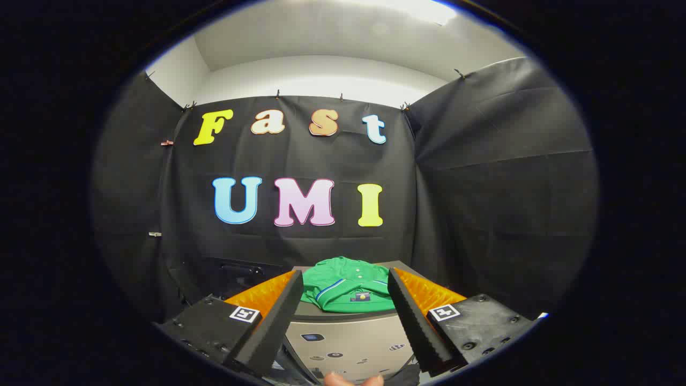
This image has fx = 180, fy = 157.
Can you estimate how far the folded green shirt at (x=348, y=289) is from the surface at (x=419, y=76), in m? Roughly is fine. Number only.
1.97
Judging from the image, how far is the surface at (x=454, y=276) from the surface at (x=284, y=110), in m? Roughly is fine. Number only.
1.59
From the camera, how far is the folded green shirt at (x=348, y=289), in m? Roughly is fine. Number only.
0.37
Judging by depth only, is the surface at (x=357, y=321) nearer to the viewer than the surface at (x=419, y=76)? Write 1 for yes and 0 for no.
1
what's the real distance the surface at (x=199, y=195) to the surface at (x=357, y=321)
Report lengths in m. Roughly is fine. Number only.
1.12
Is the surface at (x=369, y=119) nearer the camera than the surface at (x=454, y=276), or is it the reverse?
surface at (x=454, y=276)
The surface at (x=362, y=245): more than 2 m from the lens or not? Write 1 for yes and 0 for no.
0
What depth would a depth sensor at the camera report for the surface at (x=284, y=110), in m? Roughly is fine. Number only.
1.02
